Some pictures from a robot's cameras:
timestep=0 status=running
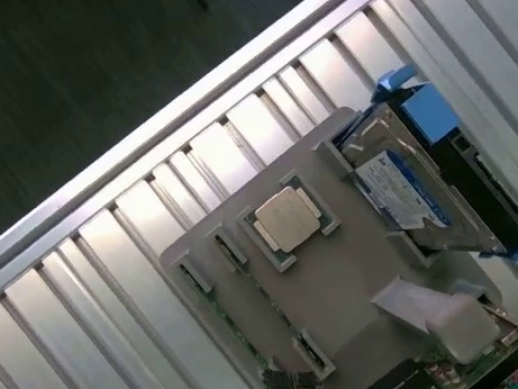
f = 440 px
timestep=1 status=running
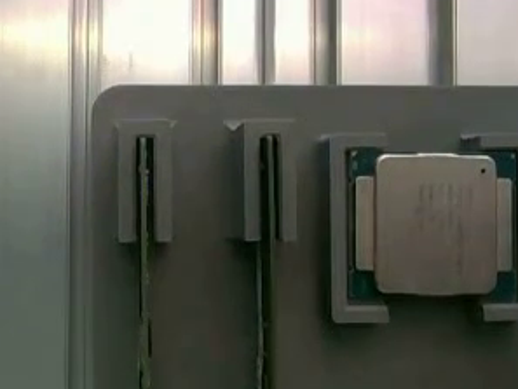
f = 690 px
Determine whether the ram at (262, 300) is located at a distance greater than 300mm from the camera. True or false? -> False.
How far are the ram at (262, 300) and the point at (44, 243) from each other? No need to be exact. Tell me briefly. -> Approximately 73mm.
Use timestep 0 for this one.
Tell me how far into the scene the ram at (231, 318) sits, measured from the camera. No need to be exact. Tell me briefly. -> 357mm from the camera.
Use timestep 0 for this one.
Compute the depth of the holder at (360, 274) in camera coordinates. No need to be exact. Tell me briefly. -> Around 365mm.
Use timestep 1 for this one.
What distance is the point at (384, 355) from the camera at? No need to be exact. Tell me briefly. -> 227mm or so.
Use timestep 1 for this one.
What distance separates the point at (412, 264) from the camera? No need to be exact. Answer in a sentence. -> The depth is 217mm.
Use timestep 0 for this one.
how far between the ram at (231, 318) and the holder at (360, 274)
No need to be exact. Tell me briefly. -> About 113mm.
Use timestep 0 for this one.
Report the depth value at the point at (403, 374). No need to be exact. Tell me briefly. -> Approximately 319mm.
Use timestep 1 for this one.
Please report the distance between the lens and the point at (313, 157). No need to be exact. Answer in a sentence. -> It's about 225mm away.
